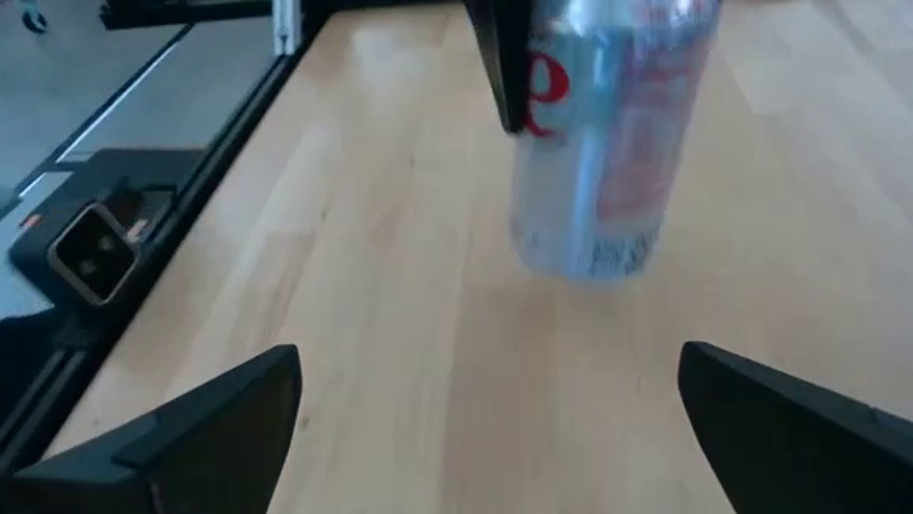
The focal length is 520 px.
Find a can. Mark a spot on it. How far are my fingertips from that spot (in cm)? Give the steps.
Where the fingertips would meet: at (491, 374), depth: about 10.9 cm
Can: at (607, 126), depth: about 17.8 cm
Ahead = object depth - fingertip depth = 17.8 - 10.9 = 6.9 cm
Right of the fingertips: about 4.7 cm
Down from the fingertips: about -7.4 cm
Distance = sqrt(ahead^2 + right^2 + down^2) = sqrt(6.9^2 + 4.7^2 + (-7.4)^2) = 11.2 cm
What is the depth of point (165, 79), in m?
2.414
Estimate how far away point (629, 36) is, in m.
0.158
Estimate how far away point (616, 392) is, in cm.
22.3
